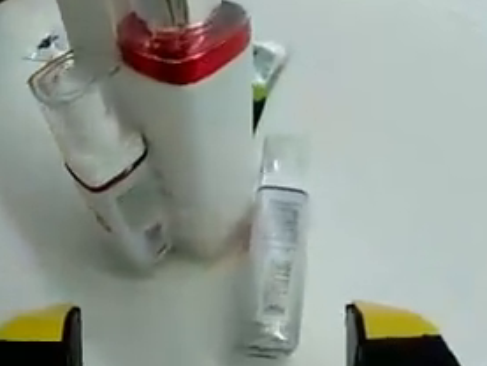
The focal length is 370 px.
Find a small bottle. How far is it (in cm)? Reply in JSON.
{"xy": [106, 153], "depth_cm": 12.3}
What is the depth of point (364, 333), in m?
0.079
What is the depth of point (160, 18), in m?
0.105
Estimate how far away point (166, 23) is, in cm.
10.5
